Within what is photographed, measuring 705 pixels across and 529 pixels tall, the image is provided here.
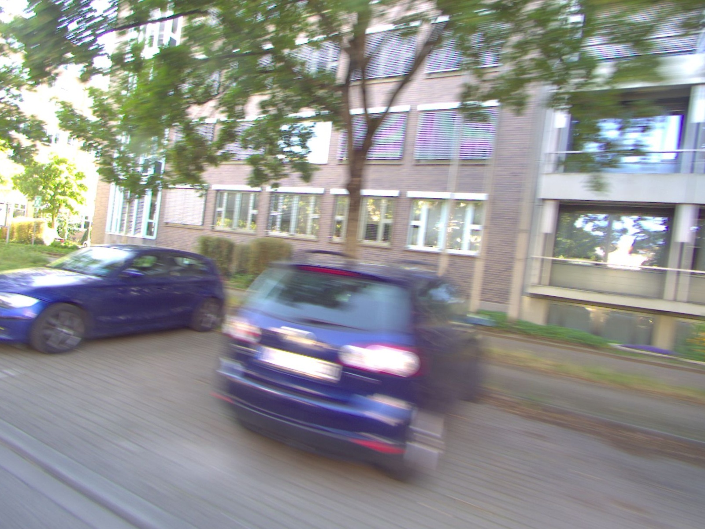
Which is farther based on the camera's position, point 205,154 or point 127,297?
point 205,154

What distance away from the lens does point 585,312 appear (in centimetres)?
1581

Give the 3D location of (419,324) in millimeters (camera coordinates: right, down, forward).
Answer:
(476, 415, 3130)

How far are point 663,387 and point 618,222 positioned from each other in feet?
33.3

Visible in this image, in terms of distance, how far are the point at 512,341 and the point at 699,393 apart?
3.96 meters

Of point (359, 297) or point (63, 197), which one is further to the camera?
point (63, 197)

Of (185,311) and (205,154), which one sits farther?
(205,154)

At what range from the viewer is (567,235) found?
53.4 ft

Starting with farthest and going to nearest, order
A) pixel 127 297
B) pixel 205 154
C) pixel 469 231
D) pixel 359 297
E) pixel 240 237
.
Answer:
pixel 240 237 > pixel 469 231 > pixel 205 154 > pixel 127 297 > pixel 359 297

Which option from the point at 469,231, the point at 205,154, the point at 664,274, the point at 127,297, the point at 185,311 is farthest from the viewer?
the point at 469,231

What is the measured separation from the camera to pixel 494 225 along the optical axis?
17.2 metres

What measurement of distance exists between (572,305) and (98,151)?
16.3 m

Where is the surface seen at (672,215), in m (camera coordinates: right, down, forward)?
(10.54, -1.54, 14.91)

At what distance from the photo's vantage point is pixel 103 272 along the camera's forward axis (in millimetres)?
6089

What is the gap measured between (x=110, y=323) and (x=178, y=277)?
6.86 feet

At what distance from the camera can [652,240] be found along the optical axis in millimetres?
15127

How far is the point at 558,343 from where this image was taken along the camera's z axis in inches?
425

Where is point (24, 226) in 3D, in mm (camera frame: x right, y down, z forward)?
(-19541, -2154, 25070)

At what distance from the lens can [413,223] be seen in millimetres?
18746

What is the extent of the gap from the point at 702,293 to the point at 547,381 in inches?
405

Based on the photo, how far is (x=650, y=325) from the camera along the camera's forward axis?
1496 centimetres

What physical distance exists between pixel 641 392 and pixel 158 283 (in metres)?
7.49

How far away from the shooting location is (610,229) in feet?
51.5
